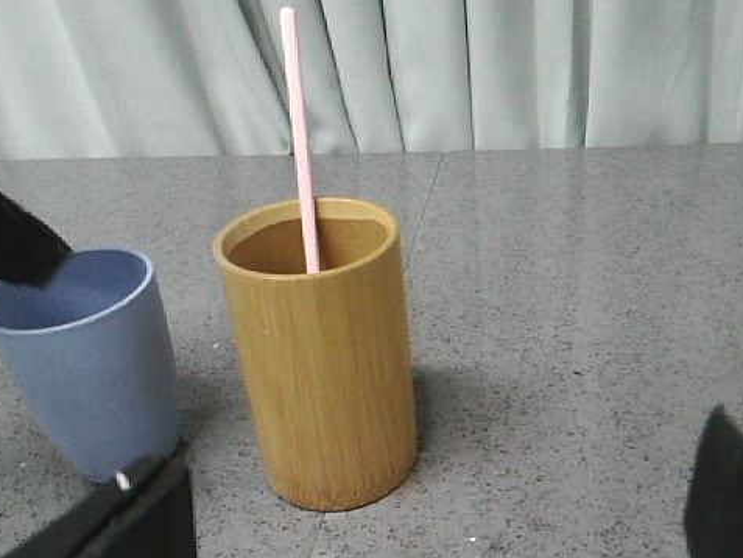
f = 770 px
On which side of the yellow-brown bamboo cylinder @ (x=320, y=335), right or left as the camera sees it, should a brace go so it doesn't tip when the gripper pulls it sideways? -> right
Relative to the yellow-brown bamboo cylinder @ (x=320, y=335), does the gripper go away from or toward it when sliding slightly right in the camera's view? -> away from
